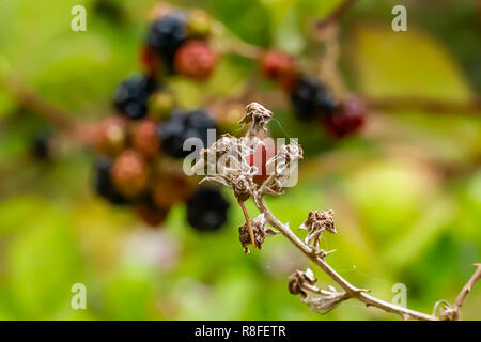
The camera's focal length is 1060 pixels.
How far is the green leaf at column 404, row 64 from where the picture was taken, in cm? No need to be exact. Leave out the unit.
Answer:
44
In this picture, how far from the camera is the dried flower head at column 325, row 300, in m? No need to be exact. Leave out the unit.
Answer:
0.24
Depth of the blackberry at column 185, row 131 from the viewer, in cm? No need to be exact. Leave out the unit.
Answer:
33
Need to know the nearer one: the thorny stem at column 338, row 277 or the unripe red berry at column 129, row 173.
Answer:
thorny stem
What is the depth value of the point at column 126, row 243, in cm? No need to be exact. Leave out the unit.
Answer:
44
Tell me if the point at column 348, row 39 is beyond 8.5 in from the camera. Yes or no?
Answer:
yes
